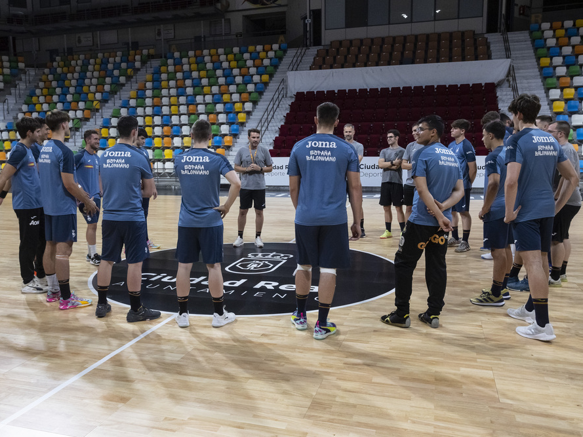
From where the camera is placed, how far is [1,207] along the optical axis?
39.7 feet

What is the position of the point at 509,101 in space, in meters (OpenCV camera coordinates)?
(7.36, -3.96, 16.03)

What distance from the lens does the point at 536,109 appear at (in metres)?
3.65

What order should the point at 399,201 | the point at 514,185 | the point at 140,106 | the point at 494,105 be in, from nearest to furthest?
the point at 514,185
the point at 399,201
the point at 494,105
the point at 140,106

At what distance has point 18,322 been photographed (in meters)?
4.17

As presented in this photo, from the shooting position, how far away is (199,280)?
17.5ft

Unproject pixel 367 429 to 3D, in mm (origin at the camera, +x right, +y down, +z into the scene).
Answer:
(406, 1128, 2524)

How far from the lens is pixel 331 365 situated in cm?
329

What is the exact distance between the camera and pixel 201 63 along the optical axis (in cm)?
2166

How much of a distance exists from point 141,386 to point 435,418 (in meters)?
1.80

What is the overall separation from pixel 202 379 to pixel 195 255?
1150 mm

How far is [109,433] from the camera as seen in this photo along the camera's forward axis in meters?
2.50

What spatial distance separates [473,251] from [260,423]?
5.15 m

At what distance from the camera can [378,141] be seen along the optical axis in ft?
48.6

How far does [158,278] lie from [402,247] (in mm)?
2935

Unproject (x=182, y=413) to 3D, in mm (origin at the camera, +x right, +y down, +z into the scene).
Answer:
(-624, 1115, 2686)

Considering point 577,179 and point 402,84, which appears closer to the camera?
point 577,179

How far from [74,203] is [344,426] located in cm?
327

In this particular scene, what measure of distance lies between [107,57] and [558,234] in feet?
82.5

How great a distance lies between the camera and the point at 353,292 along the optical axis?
4.95 meters

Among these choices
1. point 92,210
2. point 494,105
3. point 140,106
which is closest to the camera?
point 92,210

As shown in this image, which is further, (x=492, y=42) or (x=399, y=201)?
(x=492, y=42)

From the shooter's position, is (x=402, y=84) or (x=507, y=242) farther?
(x=402, y=84)
